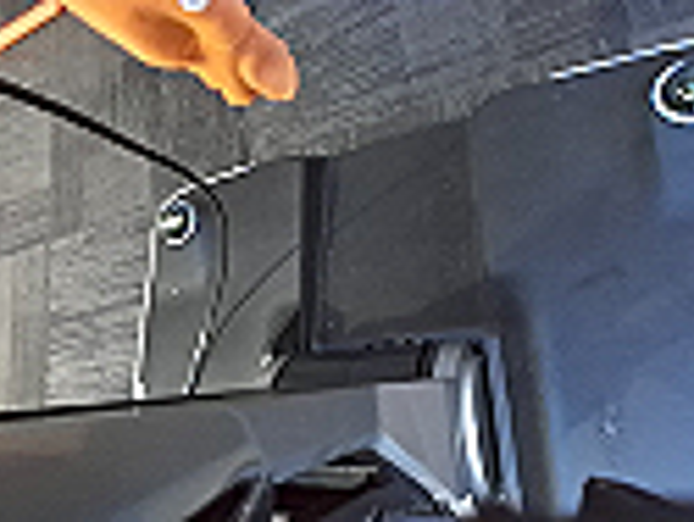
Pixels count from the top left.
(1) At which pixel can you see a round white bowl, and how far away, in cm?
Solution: Not in the image
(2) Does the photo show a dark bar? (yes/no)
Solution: Yes
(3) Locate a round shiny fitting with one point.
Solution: [691, 80]
